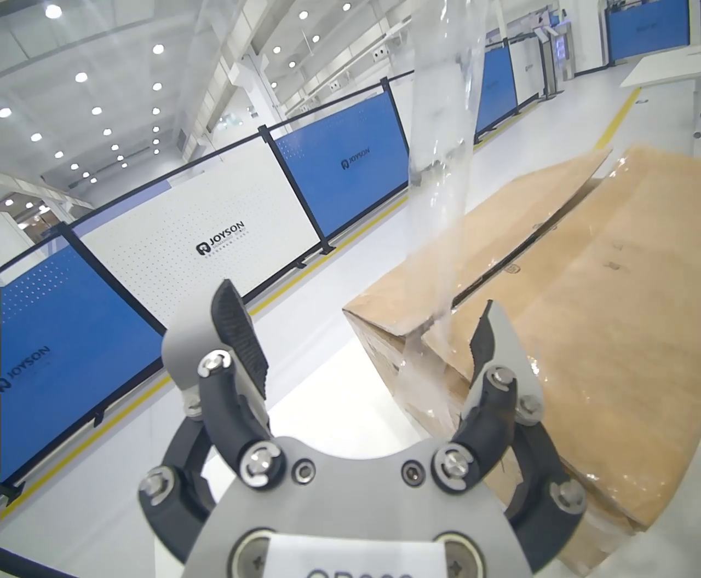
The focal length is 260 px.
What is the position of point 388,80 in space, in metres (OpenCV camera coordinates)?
(0.296, -2.057, 2.497)

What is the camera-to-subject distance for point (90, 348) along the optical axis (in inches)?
62.89

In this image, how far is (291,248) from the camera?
2.280m

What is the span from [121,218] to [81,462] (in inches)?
59.21

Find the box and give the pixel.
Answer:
(603, 307)

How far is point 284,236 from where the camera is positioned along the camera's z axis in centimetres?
222.4

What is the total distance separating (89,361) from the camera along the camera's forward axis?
5.262 feet

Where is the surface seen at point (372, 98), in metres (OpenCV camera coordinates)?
(0.143, -1.824, 2.443)

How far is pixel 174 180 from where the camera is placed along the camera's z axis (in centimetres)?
173.9

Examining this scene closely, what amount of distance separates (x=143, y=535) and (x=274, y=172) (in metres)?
2.229

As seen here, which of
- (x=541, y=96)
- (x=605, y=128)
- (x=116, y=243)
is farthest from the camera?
(x=541, y=96)

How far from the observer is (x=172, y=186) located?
1.733 meters

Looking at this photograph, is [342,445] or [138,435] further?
[138,435]

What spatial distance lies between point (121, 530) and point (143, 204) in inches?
68.52

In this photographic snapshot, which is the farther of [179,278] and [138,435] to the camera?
[179,278]

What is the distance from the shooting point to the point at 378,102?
2.490 metres

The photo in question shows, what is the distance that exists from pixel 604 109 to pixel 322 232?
11.062 ft

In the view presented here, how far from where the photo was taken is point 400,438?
30.2cm

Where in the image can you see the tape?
[440, 164]
